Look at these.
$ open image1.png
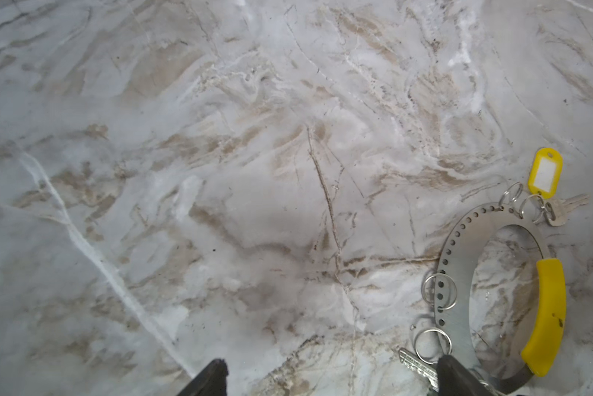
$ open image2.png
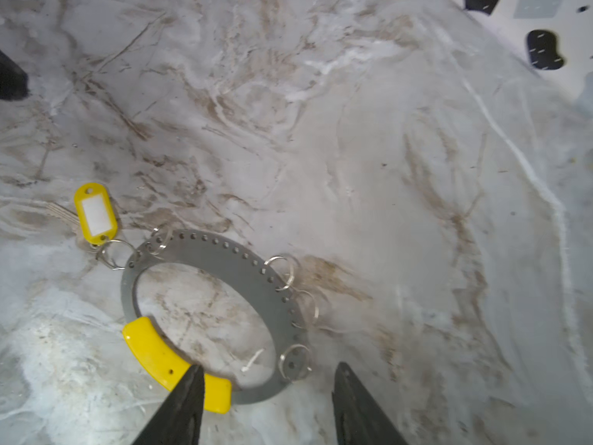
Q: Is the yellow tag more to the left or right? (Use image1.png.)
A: right
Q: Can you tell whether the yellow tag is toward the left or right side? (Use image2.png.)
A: left
